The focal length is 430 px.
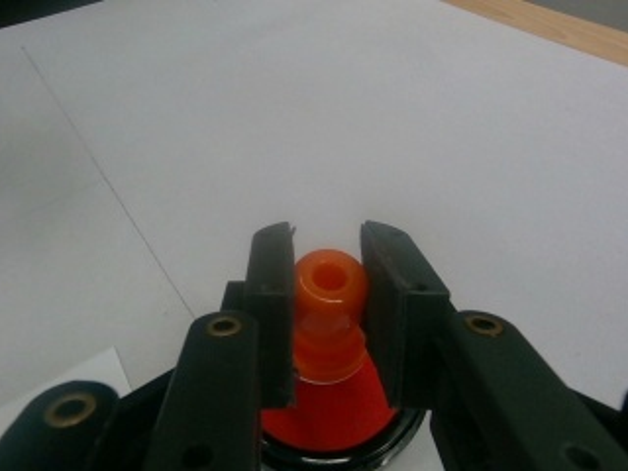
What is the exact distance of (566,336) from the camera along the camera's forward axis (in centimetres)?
15.4

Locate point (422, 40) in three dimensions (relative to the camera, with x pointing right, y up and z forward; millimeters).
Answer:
(77, 139, 307)

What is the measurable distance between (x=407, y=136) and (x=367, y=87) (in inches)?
2.12

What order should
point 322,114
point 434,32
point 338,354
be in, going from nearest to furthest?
point 338,354, point 322,114, point 434,32

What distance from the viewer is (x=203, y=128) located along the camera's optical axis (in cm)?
24.1

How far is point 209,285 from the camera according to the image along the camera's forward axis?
170 millimetres

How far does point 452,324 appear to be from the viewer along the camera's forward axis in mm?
71

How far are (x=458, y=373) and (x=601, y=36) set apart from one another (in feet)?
1.285

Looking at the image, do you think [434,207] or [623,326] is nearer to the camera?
[623,326]

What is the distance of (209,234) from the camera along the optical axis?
7.41 inches

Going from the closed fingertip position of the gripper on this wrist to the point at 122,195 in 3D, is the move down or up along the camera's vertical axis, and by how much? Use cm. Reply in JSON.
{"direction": "up", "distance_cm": 2.6}

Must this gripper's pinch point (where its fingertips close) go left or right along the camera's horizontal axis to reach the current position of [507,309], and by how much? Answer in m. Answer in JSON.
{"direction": "right", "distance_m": 0.069}

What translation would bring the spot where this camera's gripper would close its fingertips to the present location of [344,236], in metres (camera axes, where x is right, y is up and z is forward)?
(0.011, 0.006, 0.074)

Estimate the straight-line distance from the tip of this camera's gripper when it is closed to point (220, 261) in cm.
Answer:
7.7

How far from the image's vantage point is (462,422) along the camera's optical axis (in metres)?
0.066

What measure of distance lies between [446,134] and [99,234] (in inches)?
7.20

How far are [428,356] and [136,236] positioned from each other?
15.2 centimetres

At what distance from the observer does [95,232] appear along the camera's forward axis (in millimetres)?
190

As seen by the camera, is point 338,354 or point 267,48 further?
point 267,48

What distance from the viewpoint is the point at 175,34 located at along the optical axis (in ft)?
1.058

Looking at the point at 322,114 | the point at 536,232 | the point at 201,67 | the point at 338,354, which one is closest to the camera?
the point at 338,354

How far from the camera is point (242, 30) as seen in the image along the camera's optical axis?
0.323m

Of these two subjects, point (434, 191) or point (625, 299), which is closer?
point (625, 299)

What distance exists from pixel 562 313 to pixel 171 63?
0.275 m

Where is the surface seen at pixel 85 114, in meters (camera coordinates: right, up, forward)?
(-0.140, 0.074, 0.252)

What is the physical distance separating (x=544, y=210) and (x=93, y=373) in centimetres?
19.6

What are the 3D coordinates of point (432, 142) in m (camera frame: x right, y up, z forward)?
(0.062, 0.049, 0.229)
